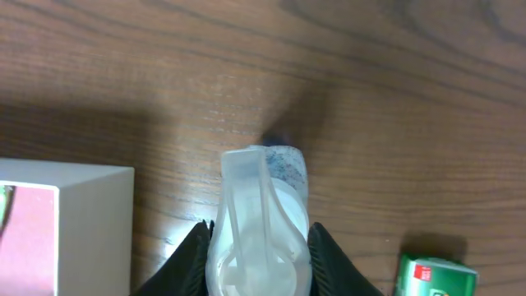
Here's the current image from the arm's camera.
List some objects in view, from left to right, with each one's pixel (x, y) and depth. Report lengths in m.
white box: [92, 205], 0.189 m
green box: [417, 275], 0.217 m

